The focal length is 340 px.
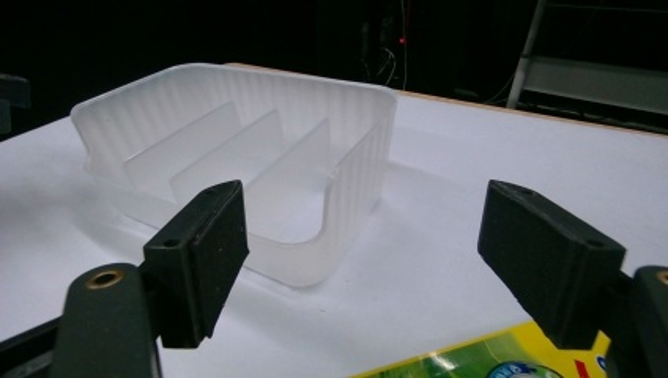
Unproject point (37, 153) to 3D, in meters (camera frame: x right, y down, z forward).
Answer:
(-0.346, -0.041, 0.396)

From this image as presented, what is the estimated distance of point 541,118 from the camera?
1.312 ft

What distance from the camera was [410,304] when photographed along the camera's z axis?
0.701 feet

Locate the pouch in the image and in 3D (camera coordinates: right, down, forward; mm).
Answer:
(487, 358), at (72, 80, 160)

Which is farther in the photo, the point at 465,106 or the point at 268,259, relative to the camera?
the point at 465,106

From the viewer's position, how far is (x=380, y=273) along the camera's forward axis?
0.769 feet

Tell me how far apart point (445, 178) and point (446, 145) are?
0.197 feet

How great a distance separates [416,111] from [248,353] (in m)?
0.341

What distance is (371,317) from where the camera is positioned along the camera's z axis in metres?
0.209

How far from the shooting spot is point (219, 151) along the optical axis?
0.271 meters

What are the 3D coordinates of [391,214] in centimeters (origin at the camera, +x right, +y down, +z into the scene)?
(4.8, 2.2, 28.1)

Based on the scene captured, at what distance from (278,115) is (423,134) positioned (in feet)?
0.562

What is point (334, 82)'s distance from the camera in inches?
10.08

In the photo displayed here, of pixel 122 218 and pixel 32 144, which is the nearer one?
pixel 122 218

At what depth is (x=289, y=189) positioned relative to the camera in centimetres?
27.0

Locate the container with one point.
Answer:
[237, 134]

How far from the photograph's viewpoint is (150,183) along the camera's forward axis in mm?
264

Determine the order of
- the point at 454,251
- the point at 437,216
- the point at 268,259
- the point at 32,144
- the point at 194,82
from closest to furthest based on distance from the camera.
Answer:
the point at 268,259
the point at 454,251
the point at 437,216
the point at 194,82
the point at 32,144

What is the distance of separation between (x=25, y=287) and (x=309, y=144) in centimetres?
22.6
